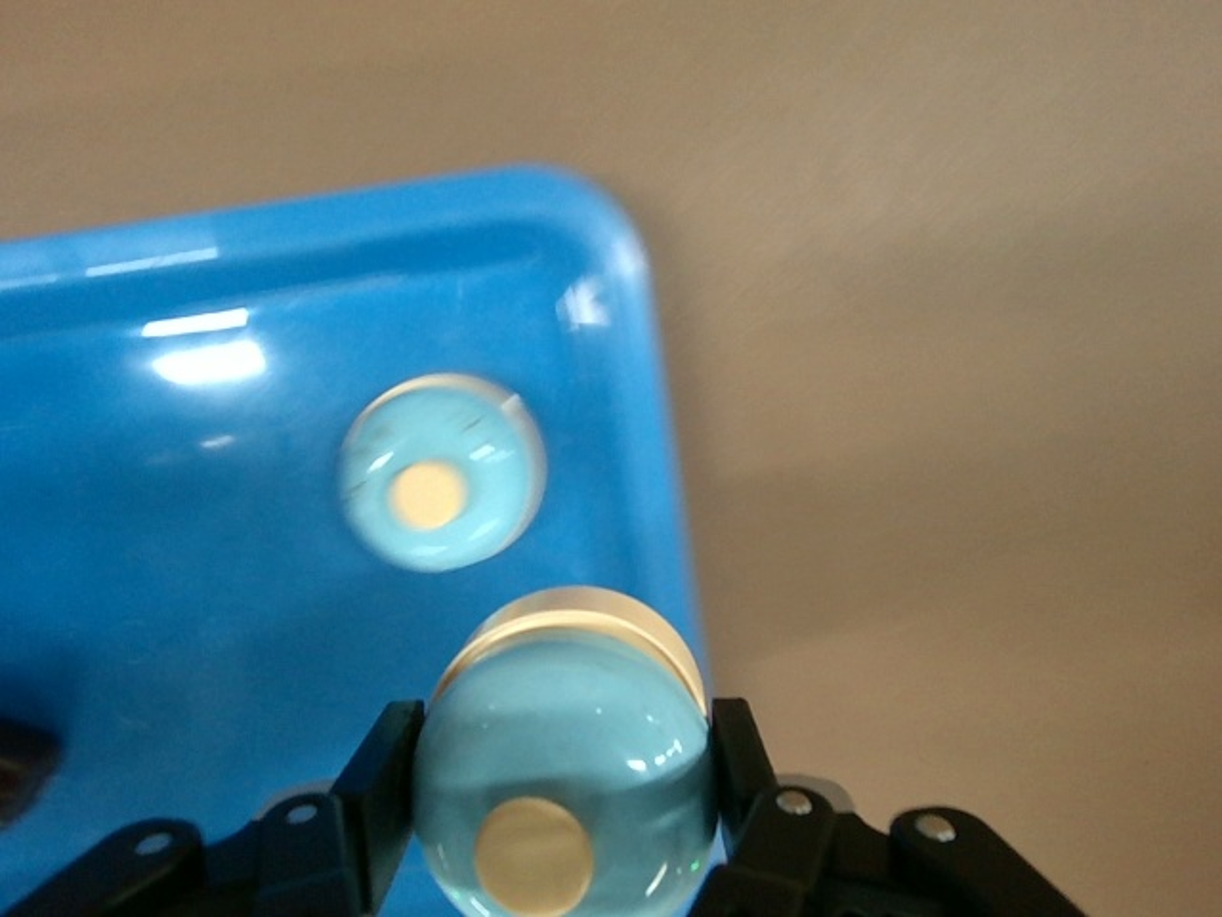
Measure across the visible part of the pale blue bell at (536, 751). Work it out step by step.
Actual size ≈ 5.5 cm
Opposite edges: (417, 751), (711, 751)
Size in pixels = 711 − 417 = 294 px
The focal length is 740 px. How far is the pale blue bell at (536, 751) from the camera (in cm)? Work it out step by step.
Depth = focal length × actual size / size in pixels = 740 × 5.5 / 294 = 13.8 cm
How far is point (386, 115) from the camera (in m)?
0.236
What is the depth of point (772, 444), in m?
0.263
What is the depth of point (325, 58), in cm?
23.2
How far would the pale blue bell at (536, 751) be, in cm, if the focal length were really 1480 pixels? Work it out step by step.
Depth = focal length × actual size / size in pixels = 1480 × 5.5 / 294 = 27.7 cm
